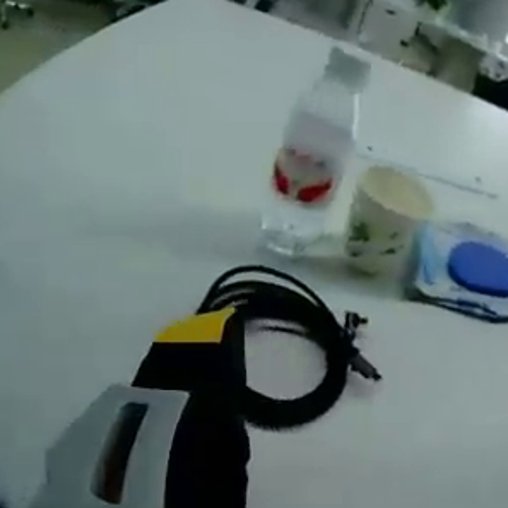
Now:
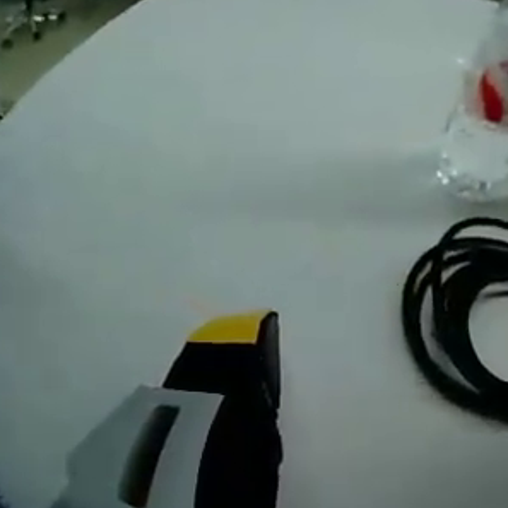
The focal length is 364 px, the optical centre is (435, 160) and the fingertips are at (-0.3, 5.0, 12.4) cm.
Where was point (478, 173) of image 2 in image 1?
[283, 233]
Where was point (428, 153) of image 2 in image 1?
[262, 212]
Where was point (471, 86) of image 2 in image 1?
[273, 164]
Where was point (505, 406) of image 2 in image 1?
[269, 416]
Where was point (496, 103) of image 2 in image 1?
[283, 180]
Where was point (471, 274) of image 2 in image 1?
[250, 310]
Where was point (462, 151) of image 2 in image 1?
[270, 214]
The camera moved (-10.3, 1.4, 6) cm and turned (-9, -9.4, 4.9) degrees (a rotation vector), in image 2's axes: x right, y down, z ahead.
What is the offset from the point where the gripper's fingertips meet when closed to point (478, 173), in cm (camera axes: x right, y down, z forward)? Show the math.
Match in image 1: (283, 233)
Lens distortion: too large to triangulate
Depth: about 23.7 cm
Right of the camera = (x - centre x) * depth / focal length = (478 - 435) * 23.7 / 364 = 2.8 cm
Down from the camera = (y - centre y) * depth / focal length = (173 - 160) * 23.7 / 364 = 0.8 cm
Offset = (right, down, depth) - fingertips = (2.8, 0.8, 23.7) - (-0.3, 5.0, 12.4) = (3.1, -4.2, 11.3) cm
Between the fingers? no
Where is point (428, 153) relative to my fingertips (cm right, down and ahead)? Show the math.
Match in image 1: (262, 212)
Lens distortion: too large to triangulate
Depth: about 27.9 cm
Right of the camera = (x - centre x) * depth / focal length = (428 - 435) * 27.9 / 364 = -0.5 cm
Down from the camera = (y - centre y) * depth / focal length = (153 - 160) * 27.9 / 364 = -0.5 cm
Offset = (right, down, depth) - fingertips = (-0.5, -0.5, 27.9) - (-0.3, 5.0, 12.4) = (-0.2, -5.5, 15.5) cm
Between the fingers? no
